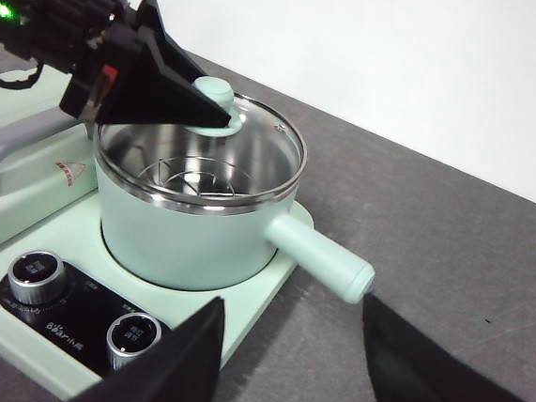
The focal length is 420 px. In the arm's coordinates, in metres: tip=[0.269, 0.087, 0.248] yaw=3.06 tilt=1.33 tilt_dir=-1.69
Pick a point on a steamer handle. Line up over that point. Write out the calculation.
Steamer handle: pixel (320, 255)
Going straight down, the gripper lands: below the image
Offset right in the image ≈ 0.037 m
Offset up in the image ≈ 0.142 m
Image right, in the arm's axes = (cos(yaw), sin(yaw)) = (cos(3.06), sin(3.06)) = (-0.997, 0.082)
Image up, in the arm's axes = (-sin(yaw), cos(yaw)) = (-0.082, -0.997)
Move = offset right × image right + offset up × image up = 0.037 × (-0.997, 0.082) + 0.142 × (-0.082, -0.997) = (-0.049, -0.139) m
Target = tip + move = (0.269, 0.087) + (-0.049, -0.139) = (0.220, -0.052) m
Distance to move = √((-0.049)² + (-0.139)²) = 0.147 m
Already lined up (within 0.02 m)? 0.147 ≥ 0.02, so no
